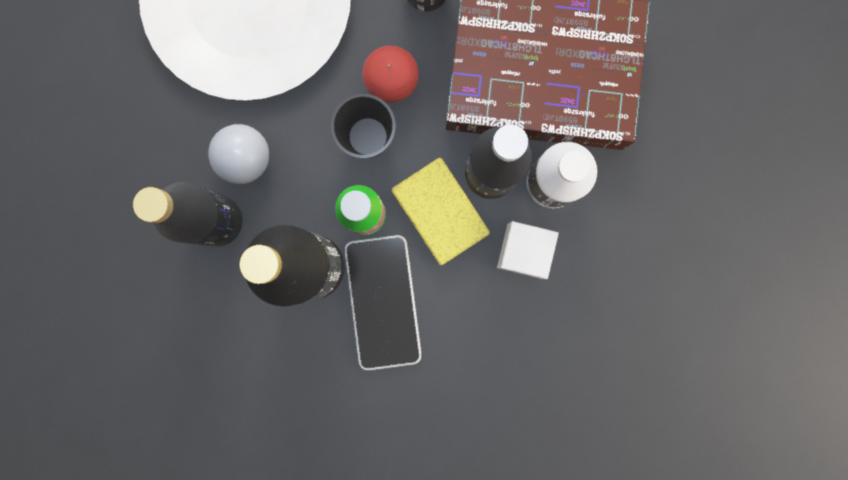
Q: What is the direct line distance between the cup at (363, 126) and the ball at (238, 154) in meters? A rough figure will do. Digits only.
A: 0.15
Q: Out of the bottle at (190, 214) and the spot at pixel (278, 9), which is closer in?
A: bottle at (190, 214)
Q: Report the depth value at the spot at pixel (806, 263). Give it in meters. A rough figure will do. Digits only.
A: 0.96
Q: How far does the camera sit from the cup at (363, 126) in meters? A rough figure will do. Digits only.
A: 0.96
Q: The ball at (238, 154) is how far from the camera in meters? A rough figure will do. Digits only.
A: 0.90
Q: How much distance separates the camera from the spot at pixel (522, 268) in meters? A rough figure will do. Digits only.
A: 0.91
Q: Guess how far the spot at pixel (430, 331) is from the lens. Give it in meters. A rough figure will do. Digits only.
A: 0.96
